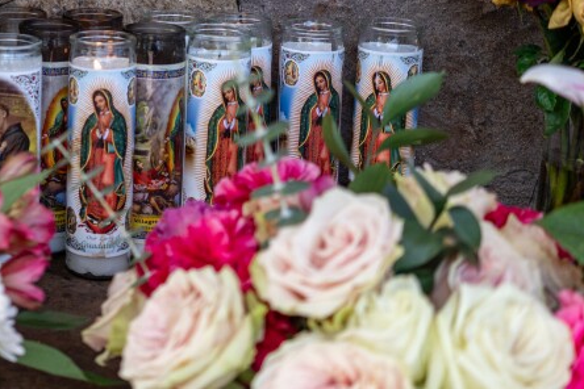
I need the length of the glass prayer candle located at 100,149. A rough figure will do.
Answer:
8 inches
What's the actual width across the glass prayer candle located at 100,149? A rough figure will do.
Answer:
2 inches
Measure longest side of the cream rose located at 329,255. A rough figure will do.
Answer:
4 inches
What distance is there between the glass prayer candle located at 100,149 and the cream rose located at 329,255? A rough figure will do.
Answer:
16 inches
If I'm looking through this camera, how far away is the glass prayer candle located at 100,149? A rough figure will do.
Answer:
51 inches
